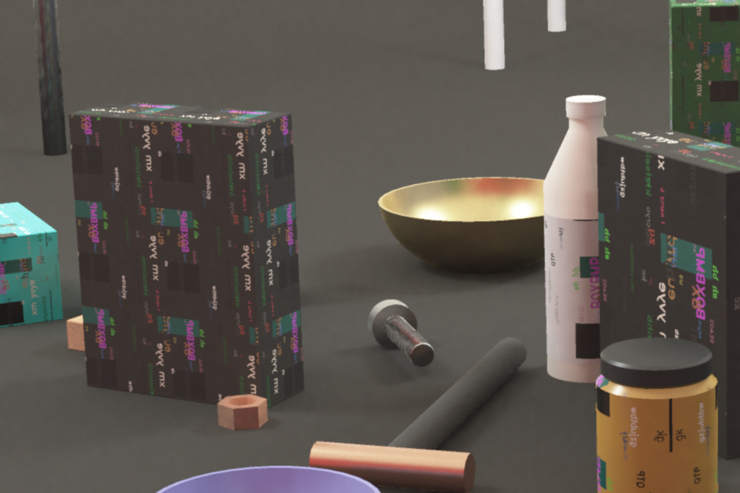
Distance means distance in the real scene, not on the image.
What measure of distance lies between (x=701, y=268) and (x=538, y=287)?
0.497m

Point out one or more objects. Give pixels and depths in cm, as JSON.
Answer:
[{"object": "bowl", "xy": [469, 237], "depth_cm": 208.3}, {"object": "nut", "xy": [242, 412], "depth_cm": 170.5}]

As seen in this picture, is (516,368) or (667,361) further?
(516,368)

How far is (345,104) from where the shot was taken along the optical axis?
3.076 meters

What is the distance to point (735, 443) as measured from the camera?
1.599m

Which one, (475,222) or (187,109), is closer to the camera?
(187,109)

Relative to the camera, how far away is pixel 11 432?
1724 millimetres

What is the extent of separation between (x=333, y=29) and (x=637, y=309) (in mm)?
2161

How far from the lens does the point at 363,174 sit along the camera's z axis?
2.615 m

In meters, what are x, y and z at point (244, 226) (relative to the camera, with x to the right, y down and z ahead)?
(-0.093, -0.015, 1.721)

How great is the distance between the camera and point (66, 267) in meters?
2.230

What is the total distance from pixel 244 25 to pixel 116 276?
2.114m

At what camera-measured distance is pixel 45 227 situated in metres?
2.034

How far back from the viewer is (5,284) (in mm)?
2012

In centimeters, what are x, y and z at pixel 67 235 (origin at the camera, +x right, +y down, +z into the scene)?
(-30.9, -1.1, 236.8)

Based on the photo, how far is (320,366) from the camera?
1864 millimetres

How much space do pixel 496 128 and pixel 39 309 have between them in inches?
38.07

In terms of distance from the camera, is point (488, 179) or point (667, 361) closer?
point (667, 361)
